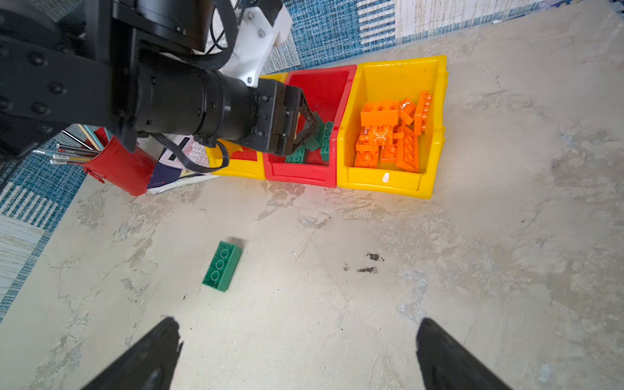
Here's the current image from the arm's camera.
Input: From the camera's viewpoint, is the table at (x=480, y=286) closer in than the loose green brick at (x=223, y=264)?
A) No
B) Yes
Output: B
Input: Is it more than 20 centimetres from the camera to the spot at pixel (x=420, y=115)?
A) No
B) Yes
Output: B
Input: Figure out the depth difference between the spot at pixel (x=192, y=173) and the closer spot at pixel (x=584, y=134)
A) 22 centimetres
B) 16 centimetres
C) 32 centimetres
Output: B
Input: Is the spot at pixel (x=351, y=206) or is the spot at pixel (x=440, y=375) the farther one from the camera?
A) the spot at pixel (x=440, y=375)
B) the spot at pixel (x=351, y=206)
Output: B
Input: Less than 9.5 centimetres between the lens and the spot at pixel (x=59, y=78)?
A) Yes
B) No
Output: B
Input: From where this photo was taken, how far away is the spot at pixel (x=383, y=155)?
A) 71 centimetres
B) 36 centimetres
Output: B
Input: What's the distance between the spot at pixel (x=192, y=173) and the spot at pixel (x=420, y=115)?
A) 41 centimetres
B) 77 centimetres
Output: A
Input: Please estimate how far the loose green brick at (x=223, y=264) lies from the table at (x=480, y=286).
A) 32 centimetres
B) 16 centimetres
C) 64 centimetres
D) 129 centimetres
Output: A
